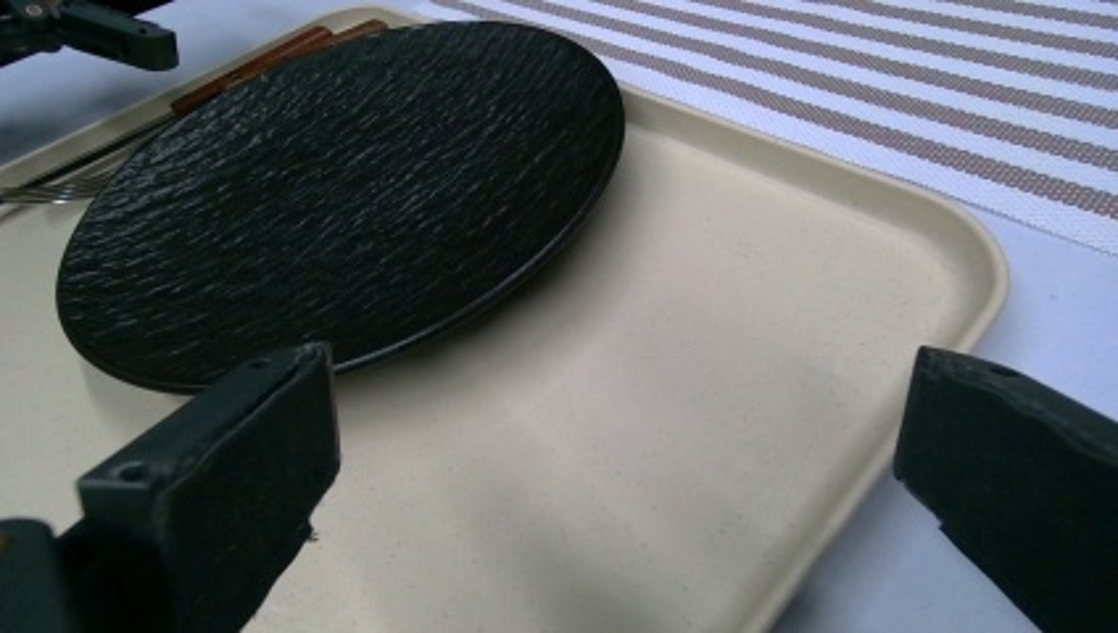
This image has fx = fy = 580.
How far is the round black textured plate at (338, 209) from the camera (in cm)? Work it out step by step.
True size ≈ 20.2 cm
Edge pixels: (67, 330), (614, 86)
Size in the image = √((614 - 67)² + (330 - 86)²) = 599 px
Depth = focal length · true size / size in the image = 580 · 20.2 / 599 = 19.6 cm
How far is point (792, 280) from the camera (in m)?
0.168
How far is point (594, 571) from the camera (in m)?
0.127
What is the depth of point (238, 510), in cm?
6.2
